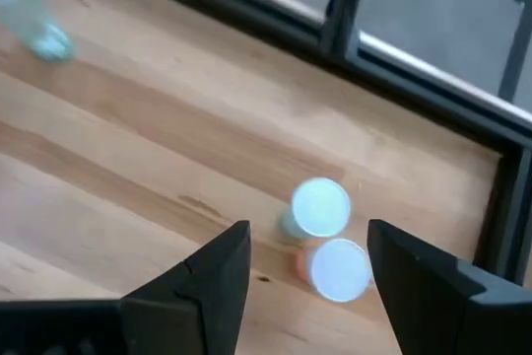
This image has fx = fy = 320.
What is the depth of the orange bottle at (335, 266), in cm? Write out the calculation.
Actual size ~ 2.5 cm
Edge pixels: (316, 290), (355, 244)
Apparent size = sqrt((355 - 316)**2 + (290 - 244)**2) = 60 px
Distance = focal length * actual size / apparent size = 320 * 2.5 / 60 = 13.3 cm
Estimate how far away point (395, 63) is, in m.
0.214
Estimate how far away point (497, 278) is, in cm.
6.5
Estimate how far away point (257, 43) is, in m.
0.222
